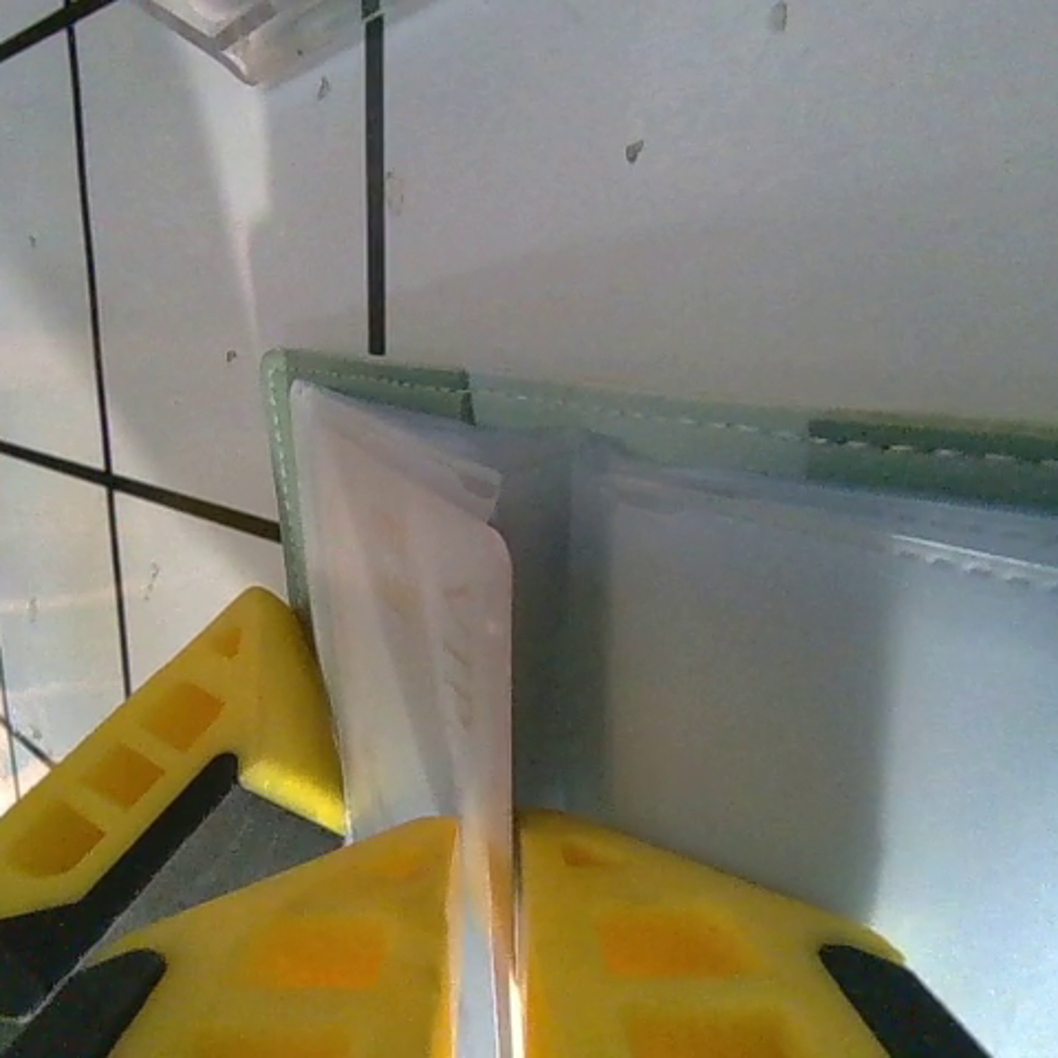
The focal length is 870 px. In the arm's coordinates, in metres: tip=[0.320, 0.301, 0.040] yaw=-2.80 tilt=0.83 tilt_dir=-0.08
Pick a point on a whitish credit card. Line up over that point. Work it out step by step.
Whitish credit card: pixel (422, 640)
Where the gripper would land: (581, 807)
Offset right in the image ~ -0.016 m
Offset up in the image ~ 0.021 m
Image right, in the arm's axes = (cos(yaw), sin(yaw)) = (cos(-2.80), sin(-2.80)) = (-0.942, -0.335)
Image up, in the arm's axes = (-sin(yaw), cos(yaw)) = (0.335, -0.942)
Move = offset right * image right + offset up * image up = -0.016 * (-0.942, -0.335) + 0.021 * (0.335, -0.942) = (0.022, -0.014) m
Goal = tip + move = (0.320, 0.301) + (0.022, -0.014) = (0.342, 0.287) m
Distance to move = sqrt(0.022**2 + (-0.014)**2) = 0.026 m
Lined up before moving (within 0.02 m)? 0.026 >= 0.02, so no
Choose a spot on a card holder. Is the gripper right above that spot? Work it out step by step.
Card holder: pixel (686, 433)
Where the gripper would land: (581, 807)
Offset right in the image ~ 0.008 m
Offset up in the image ~ 0.045 m
Image right, in the arm's axes = (cos(yaw), sin(yaw)) = (cos(-2.80), sin(-2.80)) = (-0.942, -0.335)
Image up, in the arm's axes = (-sin(yaw), cos(yaw)) = (0.335, -0.942)
Move = offset right * image right + offset up * image up = 0.008 * (-0.942, -0.335) + 0.045 * (0.335, -0.942) = (0.008, -0.045) m
Goal = tip + move = (0.320, 0.301) + (0.008, -0.045) = (0.328, 0.256) m
Distance to move = sqrt(0.008**2 + (-0.045)**2) = 0.046 m
Lined up (within 0.02 m)? 0.046 >= 0.02, so no
